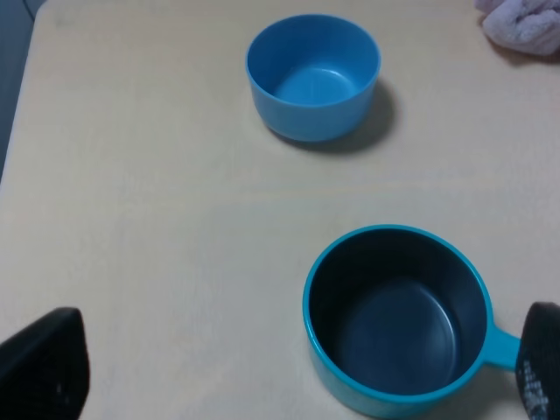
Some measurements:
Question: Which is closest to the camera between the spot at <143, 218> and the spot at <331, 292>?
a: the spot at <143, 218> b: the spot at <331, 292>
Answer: b: the spot at <331, 292>

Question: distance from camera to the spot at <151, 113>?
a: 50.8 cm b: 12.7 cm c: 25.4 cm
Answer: a: 50.8 cm

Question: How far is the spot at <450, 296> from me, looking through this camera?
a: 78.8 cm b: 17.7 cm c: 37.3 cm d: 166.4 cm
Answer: c: 37.3 cm

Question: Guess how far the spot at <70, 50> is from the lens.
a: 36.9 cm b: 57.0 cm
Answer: b: 57.0 cm

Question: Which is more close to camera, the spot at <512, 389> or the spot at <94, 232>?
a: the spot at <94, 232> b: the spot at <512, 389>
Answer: b: the spot at <512, 389>

